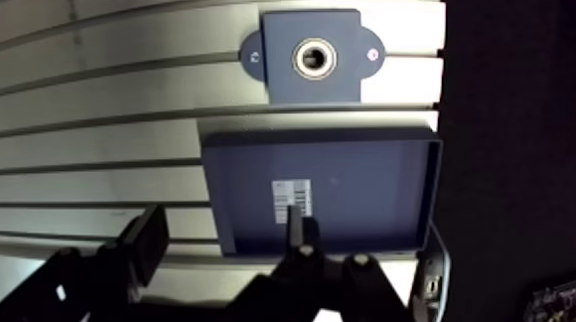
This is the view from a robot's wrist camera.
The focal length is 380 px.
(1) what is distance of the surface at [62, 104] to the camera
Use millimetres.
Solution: Approx. 336 millimetres
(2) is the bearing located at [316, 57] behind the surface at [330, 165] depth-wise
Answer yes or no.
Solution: No
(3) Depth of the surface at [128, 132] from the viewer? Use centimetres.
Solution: Approx. 34.9 centimetres
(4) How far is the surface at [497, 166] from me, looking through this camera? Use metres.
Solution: Approx. 1.397 metres
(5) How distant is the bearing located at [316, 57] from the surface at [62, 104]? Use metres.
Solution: Approx. 0.257 metres
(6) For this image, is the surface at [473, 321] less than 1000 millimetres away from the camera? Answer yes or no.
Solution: No
